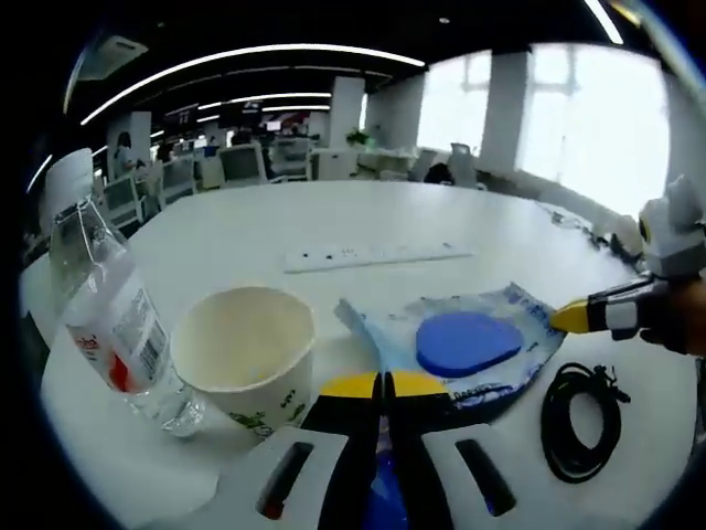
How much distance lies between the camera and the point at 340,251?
33.3 centimetres

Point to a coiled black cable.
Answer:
[579, 420]

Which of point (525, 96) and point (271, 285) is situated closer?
point (271, 285)

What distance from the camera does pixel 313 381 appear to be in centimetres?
15.6

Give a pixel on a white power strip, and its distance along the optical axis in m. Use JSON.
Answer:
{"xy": [375, 255], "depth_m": 0.330}

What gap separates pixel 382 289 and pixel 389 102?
5.863 m

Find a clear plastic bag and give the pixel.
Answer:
(532,319)

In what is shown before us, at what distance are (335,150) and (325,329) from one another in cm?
294.2

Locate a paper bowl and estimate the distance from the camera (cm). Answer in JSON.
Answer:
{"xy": [245, 348], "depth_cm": 11.6}

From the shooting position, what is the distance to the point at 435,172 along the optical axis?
86.06 inches

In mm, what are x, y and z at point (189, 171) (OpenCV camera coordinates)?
(-2073, -1110, 1774)

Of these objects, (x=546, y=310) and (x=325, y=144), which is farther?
(x=325, y=144)

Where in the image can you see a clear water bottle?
(116, 330)

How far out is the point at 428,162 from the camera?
6.702 ft

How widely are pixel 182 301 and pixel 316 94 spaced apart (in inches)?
241.00

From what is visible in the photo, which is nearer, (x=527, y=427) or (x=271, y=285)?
(x=527, y=427)

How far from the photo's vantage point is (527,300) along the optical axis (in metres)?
0.198

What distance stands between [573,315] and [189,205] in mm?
865

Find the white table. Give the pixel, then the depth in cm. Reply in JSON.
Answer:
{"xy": [442, 215], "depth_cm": 53.7}

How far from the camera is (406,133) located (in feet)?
13.702

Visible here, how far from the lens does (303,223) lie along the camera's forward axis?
41.5 cm

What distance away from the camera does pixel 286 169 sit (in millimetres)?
2471

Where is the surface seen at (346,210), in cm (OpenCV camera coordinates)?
(-6.7, -13.7, 50.1)
